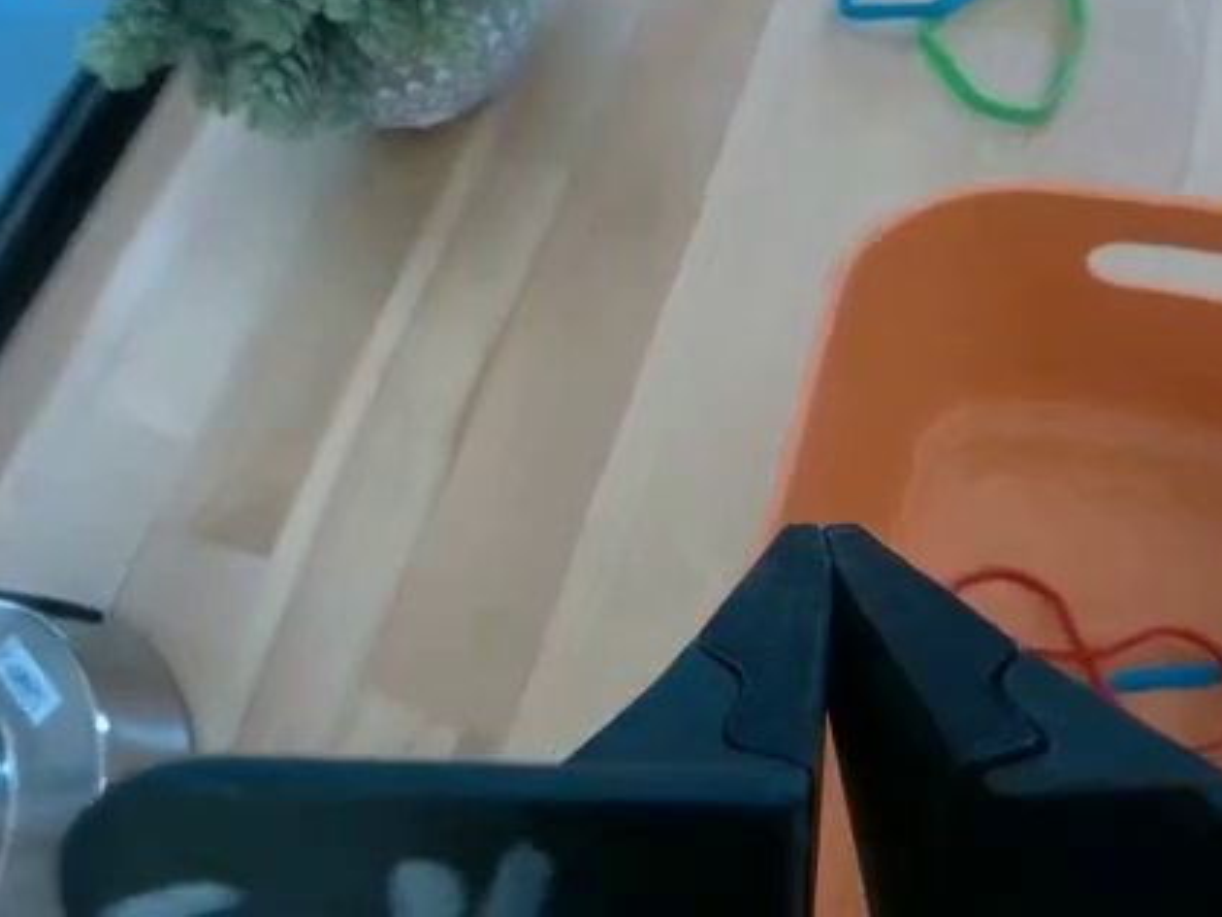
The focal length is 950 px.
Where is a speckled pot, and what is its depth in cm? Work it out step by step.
Pixel: (434, 91)
Opposite edges: (382, 127), (539, 7)
Size in pixels = √((539 − 382)² + (127 − 7)²) = 198 px
Real size ≈ 6.6 cm
Distance = focal length × real size / size in pixels = 950 × 6.6 / 198 = 31.7 cm
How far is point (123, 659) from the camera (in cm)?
26.0
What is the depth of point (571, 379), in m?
0.285
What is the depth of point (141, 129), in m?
0.371
